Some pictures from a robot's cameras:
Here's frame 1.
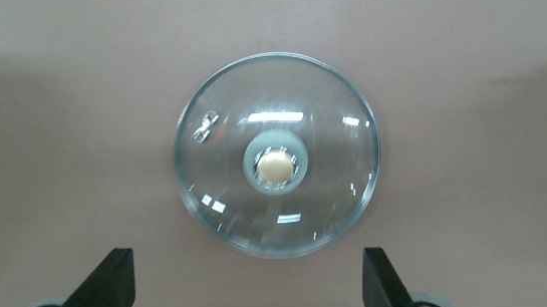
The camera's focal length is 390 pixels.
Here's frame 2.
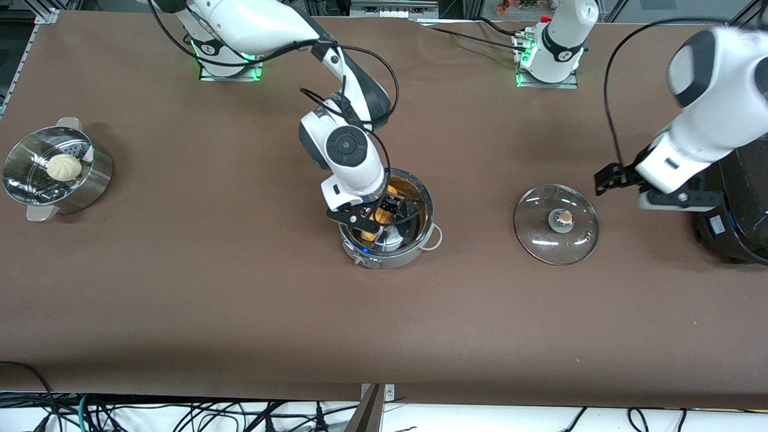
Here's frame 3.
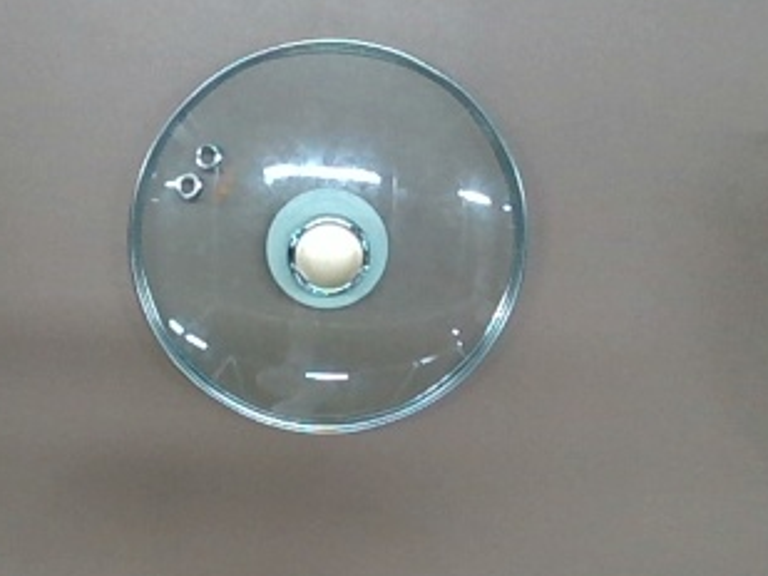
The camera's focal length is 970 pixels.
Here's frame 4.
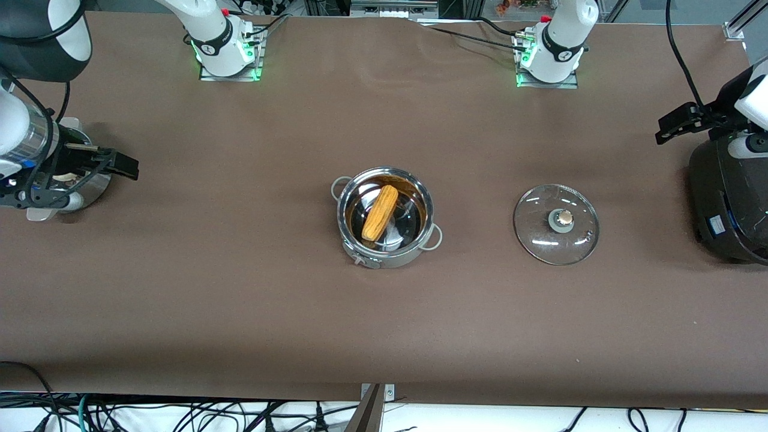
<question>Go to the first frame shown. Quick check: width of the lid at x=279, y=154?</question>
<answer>approx. 24.5 centimeters</answer>
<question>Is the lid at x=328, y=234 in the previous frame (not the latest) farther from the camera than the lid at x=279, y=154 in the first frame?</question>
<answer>yep</answer>
